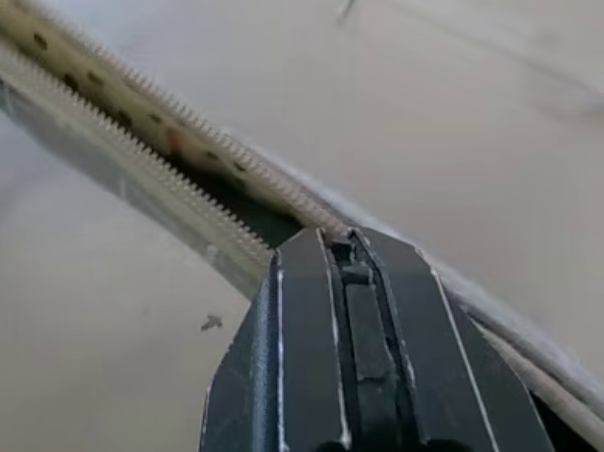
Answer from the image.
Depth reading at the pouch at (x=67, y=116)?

11.1 cm.

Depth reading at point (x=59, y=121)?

11.1 cm.

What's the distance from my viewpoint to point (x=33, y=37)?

11.3 cm.

